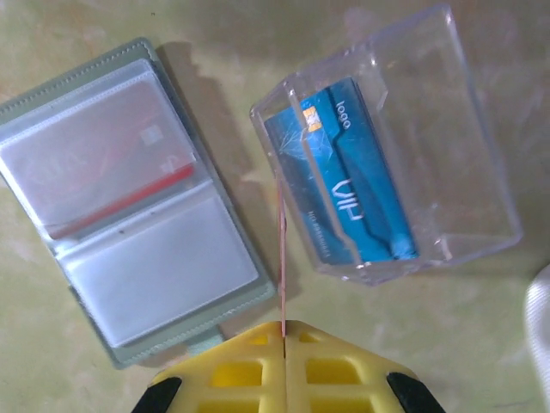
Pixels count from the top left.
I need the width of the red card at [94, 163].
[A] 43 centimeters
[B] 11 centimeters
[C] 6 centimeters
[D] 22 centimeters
[C] 6 centimeters

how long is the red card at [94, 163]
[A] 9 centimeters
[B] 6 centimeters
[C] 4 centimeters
[A] 9 centimeters

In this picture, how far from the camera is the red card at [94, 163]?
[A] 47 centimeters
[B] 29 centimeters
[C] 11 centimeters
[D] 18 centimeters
[D] 18 centimeters

